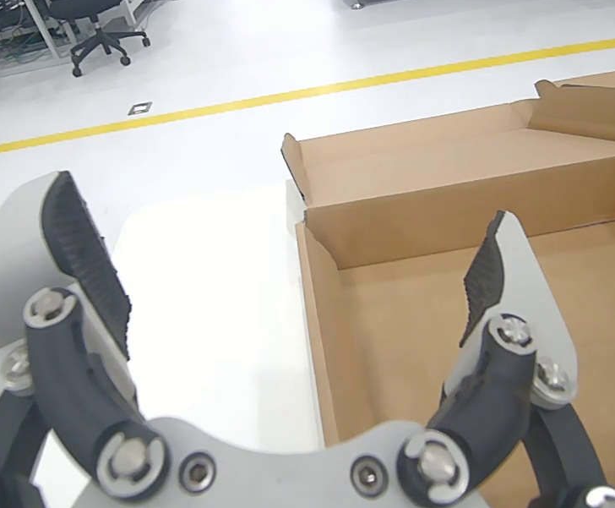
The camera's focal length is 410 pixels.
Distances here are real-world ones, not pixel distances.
**What's the length of the vector from the spot at [122, 201] to the spot at [242, 179]? Round it. Tell me briefly.**
0.5 m

**whether the spot at [220, 85] is farther from the viewer than the spot at [184, 55]**
no

**What's the camera's distance to the spot at [200, 20]? Round it. Tell me briefly.**
Somewhere near 3.0 m.

**camera to the spot at [472, 102] distance pls
Round it. Tell me briefly.**
Somewhere near 1.8 m.

**Does the camera see the spot at [122, 201] from a shorter distance than the spot at [73, 320]?**
no

**Quick check: how far is the spot at [184, 55] from the spot at [472, 102]? Round it. Tell me briefly.**
approx 1.9 m

**Checking: how far is the spot at [242, 179] from my camera right now? Round it. Answer in a sentence.**
That's 1.6 m.

